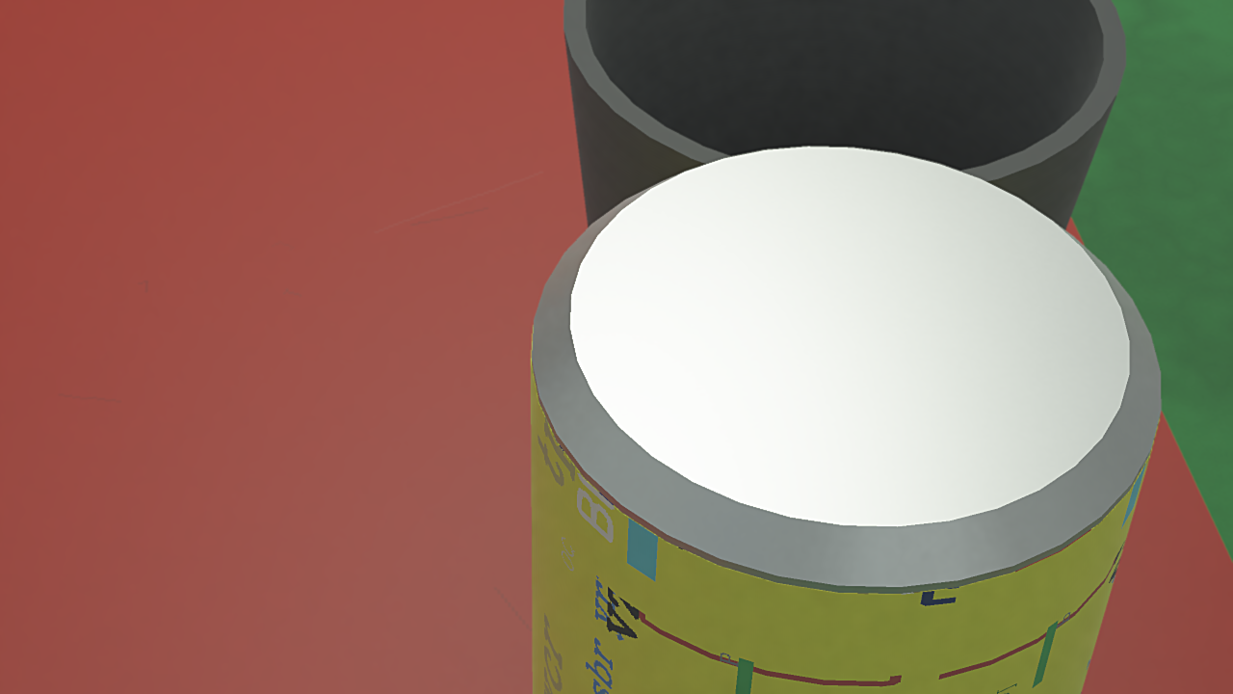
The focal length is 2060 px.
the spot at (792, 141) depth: 33.4 cm
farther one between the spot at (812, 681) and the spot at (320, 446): The spot at (320, 446)
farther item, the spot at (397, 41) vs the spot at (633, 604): The spot at (397, 41)
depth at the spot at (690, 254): 22.1 cm
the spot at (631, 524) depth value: 20.0 cm
